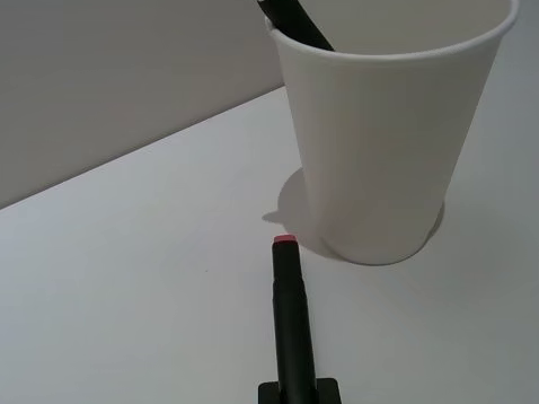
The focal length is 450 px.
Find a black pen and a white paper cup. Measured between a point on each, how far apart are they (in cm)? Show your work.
Black pen: pixel (291, 12), depth ≈ 14.4 cm
White paper cup: pixel (394, 117), depth ≈ 15.2 cm
Gap across the image ≈ 4.8 cm
Depth gap = 15.2 − 14.4 = 0.8 cm
Total distance = √(gap across the image² + depth gap²) = √(4.8² + 0.8²) = 4.9 cm
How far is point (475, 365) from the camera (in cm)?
18.7
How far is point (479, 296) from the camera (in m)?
0.21
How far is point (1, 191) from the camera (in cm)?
28.9
